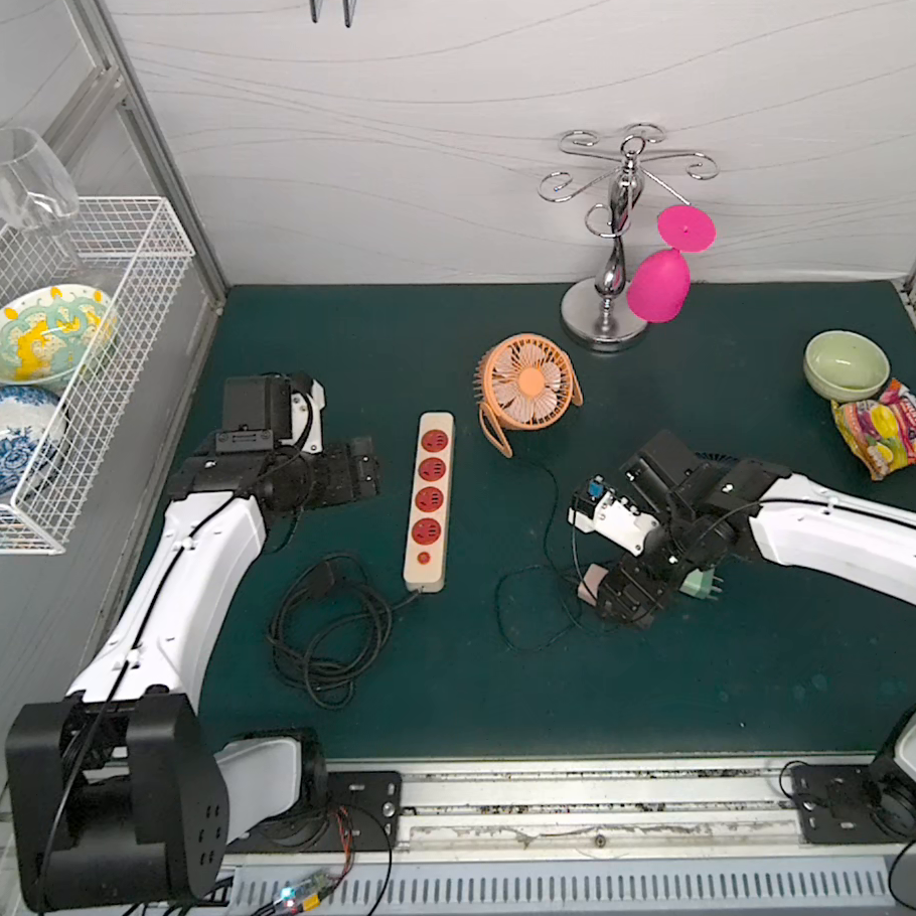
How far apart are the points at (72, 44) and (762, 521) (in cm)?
96.2
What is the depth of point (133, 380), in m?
0.701
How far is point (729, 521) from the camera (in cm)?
62.4
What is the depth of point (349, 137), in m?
1.059
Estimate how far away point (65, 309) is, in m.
0.722
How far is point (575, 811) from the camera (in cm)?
76.6
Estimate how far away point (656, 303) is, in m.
1.038
